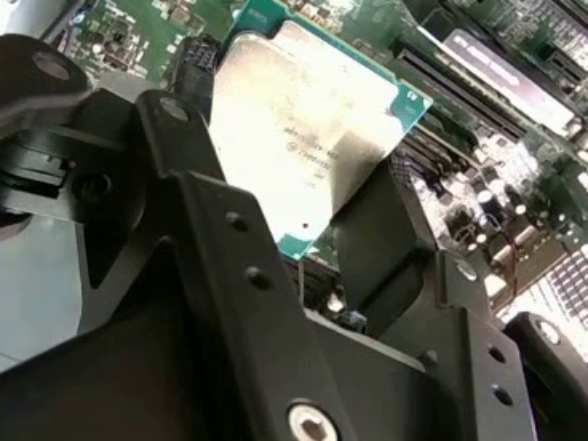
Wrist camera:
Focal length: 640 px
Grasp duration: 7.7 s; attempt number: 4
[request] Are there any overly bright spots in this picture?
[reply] Yes, some areas are washed out by glare.
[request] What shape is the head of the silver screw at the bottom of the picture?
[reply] Round
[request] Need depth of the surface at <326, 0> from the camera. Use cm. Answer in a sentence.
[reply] From the viewpoint of this photo, the surface at <326, 0> is 32.1 centimeters away.
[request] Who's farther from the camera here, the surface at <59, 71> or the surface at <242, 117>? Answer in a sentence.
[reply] When the surface at <59, 71> and the surface at <242, 117> are compared by camera distance, the farther is the surface at <242, 117>.
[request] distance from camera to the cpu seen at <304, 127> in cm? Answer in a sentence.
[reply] Relative to the camera, the cpu seen at <304, 127> sits at a depth of 16.0 centimeters.
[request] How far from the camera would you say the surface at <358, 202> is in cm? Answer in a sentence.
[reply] From the lens, the surface at <358, 202> is about 17.1 centimeters away.
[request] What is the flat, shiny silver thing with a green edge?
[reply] It is a computer processor with a metal lid.
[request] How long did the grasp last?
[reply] The grasp lasted 7.7 s.
